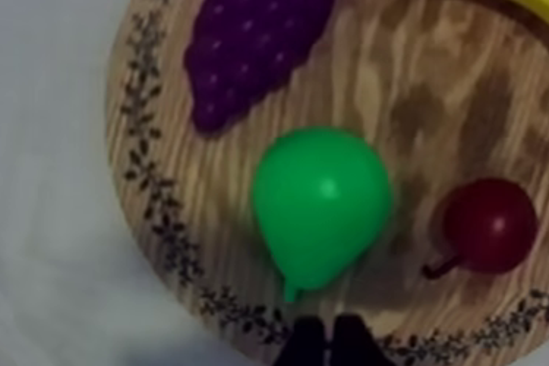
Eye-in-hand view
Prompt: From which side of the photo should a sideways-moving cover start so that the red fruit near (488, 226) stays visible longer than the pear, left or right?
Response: Left.

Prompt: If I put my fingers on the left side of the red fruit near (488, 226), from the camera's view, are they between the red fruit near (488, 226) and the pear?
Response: Yes.

